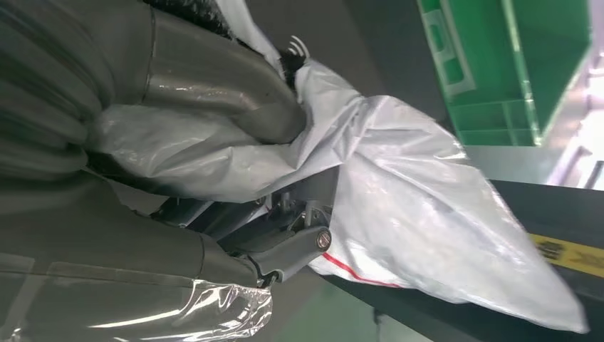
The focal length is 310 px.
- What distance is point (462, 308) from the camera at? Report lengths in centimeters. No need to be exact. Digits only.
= 20
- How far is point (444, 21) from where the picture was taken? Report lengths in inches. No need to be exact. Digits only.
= 16
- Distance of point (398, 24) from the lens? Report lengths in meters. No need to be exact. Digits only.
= 0.38
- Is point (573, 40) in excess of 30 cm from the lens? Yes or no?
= Yes
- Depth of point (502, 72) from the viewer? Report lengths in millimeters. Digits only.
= 419
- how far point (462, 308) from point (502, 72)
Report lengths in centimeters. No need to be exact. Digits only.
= 36
